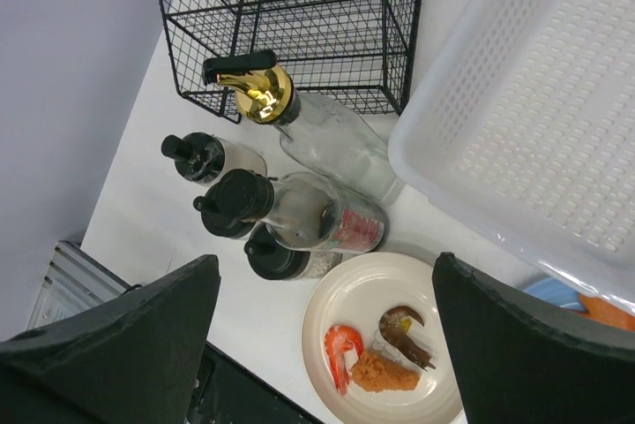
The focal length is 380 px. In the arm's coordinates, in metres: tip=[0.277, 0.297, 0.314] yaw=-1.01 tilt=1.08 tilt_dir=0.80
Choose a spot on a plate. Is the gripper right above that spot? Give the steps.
Plate: at (379, 282)
Going straight down, the gripper lands at: (440, 269)
Error right in the image ≈ -0.068 m
Error up in the image ≈ -0.014 m
Image right, in the arm's axes = (cos(yaw), sin(yaw)) = (cos(-1.01), sin(-1.01)) = (0.532, -0.847)
Image up, in the arm's axes = (-sin(yaw), cos(yaw)) = (0.847, 0.532)
Move = error right · image right + error up · image up = -0.068 · (0.532, -0.847) + (-0.014) · (0.847, 0.532) = (-0.048, 0.050) m
Target = tip + move = (0.277, 0.297) + (-0.048, 0.050) = (0.229, 0.347) m
Length of the move = √((-0.048)² + 0.050²) = 0.069 m
Lined up (within 0.02 m)? 0.069 ≥ 0.02, so no
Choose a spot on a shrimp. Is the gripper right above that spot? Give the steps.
Shrimp: at (343, 339)
Going straight down, the gripper lands at: (440, 269)
Error right in the image ≈ -0.111 m
Error up in the image ≈ -0.080 m
Image right, in the arm's axes = (cos(yaw), sin(yaw)) = (cos(-1.01), sin(-1.01)) = (0.532, -0.847)
Image up, in the arm's axes = (-sin(yaw), cos(yaw)) = (0.847, 0.532)
Move = error right · image right + error up · image up = -0.111 · (0.532, -0.847) + (-0.080) · (0.847, 0.532) = (-0.127, 0.051) m
Target = tip + move = (0.277, 0.297) + (-0.127, 0.051) = (0.150, 0.348) m
Length of the move = √((-0.127)² + 0.051²) = 0.137 m
Lined up (within 0.02 m)? 0.137 ≥ 0.02, so no
